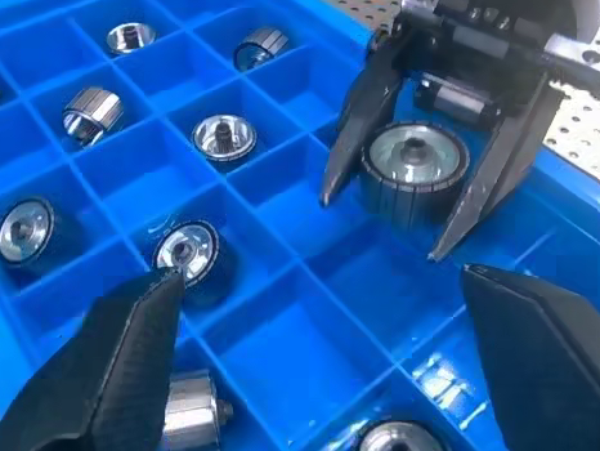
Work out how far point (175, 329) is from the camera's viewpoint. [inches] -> roughly 3.8 inches
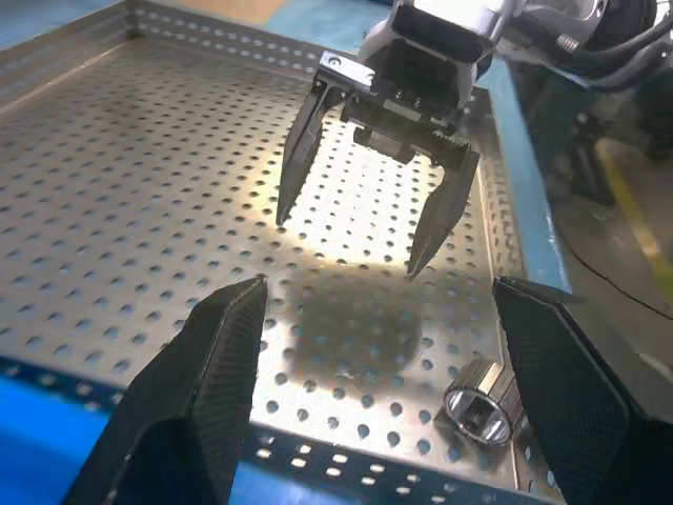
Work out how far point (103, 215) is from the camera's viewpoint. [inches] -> roughly 10.3 inches
